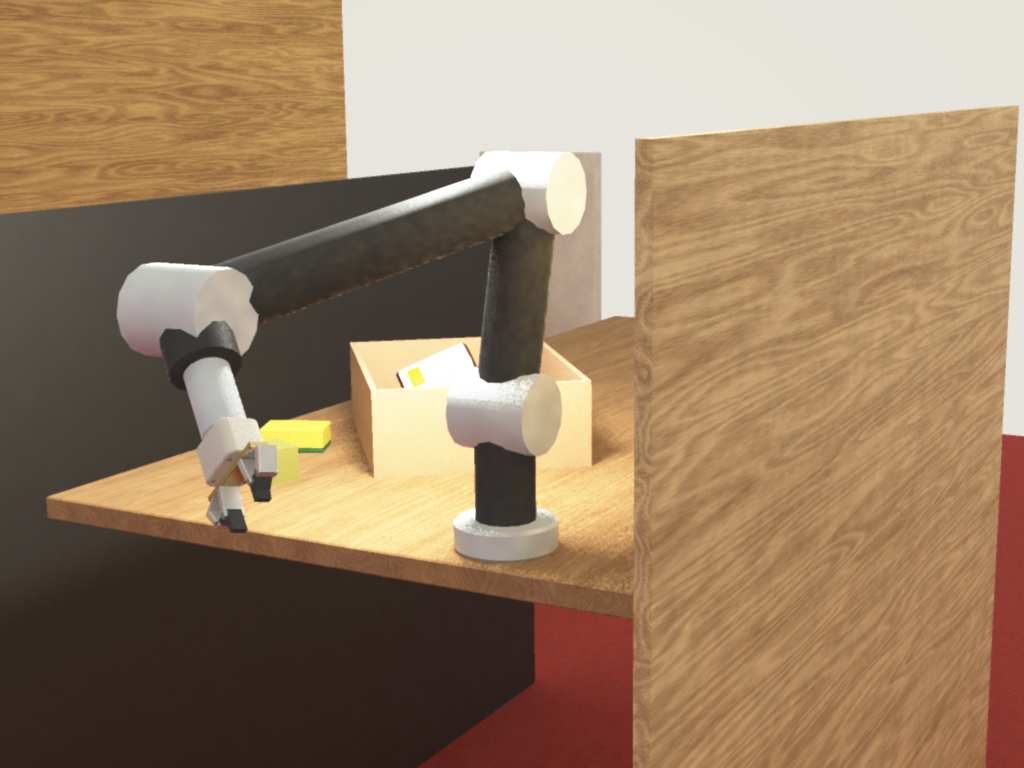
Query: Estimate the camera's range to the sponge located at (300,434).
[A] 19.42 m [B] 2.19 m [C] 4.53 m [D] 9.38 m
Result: B
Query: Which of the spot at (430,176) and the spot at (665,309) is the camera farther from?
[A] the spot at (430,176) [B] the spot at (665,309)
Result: A
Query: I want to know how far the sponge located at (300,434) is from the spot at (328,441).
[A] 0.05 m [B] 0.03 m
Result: A
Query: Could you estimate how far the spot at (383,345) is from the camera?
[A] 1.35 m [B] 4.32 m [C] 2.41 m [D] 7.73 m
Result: C
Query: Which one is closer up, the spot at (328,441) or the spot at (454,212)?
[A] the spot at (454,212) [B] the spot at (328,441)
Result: A
